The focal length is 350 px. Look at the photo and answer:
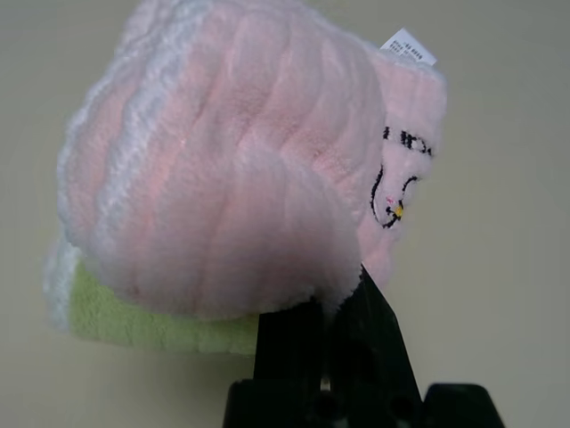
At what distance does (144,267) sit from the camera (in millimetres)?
70

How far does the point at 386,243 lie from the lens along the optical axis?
111 millimetres

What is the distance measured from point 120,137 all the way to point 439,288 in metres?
0.173

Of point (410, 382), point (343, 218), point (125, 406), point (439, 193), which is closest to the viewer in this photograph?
point (410, 382)

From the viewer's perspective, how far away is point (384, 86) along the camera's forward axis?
0.122 metres

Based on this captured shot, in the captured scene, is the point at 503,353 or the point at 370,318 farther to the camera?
the point at 503,353

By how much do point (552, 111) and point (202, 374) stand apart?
1.039 feet

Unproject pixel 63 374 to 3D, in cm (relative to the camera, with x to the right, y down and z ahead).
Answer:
(-9.6, 6.7, 15.4)

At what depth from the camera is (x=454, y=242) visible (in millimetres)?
203

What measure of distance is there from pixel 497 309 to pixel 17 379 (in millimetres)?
230

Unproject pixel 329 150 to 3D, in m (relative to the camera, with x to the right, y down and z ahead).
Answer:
(0.012, -0.018, 0.088)

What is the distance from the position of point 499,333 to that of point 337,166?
145mm

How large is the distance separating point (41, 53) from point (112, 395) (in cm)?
24.0

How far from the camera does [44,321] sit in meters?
0.165

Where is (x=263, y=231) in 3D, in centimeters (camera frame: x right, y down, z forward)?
(-0.4, 0.2, 7.5)

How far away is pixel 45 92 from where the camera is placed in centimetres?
24.0

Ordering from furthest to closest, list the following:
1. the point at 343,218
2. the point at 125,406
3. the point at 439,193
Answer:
the point at 439,193
the point at 125,406
the point at 343,218

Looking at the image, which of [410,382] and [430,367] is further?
[430,367]

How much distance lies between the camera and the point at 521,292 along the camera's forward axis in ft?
0.614

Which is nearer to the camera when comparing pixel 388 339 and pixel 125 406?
pixel 388 339

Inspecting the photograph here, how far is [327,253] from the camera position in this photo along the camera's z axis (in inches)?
3.22

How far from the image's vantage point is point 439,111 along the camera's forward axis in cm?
12.8

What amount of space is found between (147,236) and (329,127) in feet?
0.163
